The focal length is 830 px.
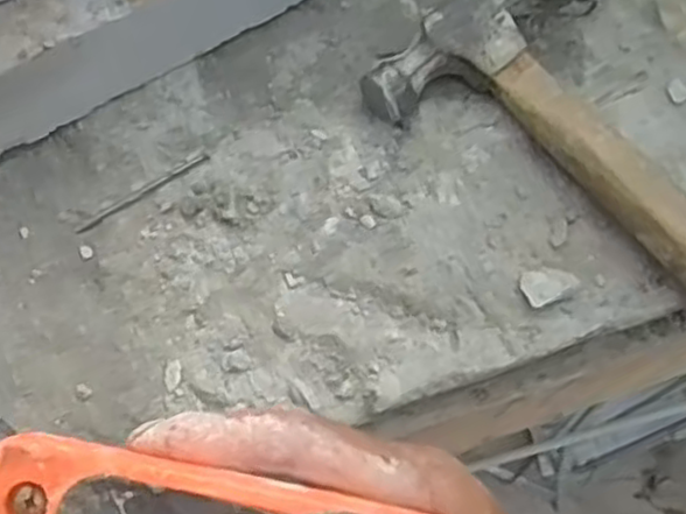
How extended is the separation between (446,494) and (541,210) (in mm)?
247

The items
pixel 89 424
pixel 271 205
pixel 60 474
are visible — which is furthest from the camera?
pixel 271 205

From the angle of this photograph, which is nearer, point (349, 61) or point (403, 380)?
point (403, 380)

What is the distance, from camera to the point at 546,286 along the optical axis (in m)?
0.426

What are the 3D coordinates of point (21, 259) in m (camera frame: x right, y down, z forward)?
(-0.168, 0.001, 0.418)

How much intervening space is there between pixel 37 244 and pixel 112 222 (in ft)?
0.133

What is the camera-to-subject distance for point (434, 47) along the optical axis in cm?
44.3

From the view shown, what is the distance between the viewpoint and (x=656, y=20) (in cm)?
47.8

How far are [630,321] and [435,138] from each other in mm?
134

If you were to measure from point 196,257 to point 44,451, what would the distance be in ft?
0.719

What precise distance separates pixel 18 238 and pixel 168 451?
0.238 m

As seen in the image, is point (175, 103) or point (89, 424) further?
point (175, 103)

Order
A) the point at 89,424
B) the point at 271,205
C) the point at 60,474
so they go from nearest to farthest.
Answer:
the point at 60,474
the point at 89,424
the point at 271,205

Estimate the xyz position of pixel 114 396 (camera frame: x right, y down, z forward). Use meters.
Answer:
(-0.113, 0.069, 0.403)

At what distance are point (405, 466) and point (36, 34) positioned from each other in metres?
0.263

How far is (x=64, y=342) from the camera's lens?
0.408m

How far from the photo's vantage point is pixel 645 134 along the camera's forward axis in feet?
1.486

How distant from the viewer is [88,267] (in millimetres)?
420

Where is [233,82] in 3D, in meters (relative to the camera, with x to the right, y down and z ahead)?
(-0.062, -0.098, 0.459)

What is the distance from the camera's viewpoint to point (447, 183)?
44.7 cm

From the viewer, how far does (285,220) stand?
1.425 feet

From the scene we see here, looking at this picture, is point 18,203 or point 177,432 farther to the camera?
point 18,203

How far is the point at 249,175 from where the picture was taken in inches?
17.41
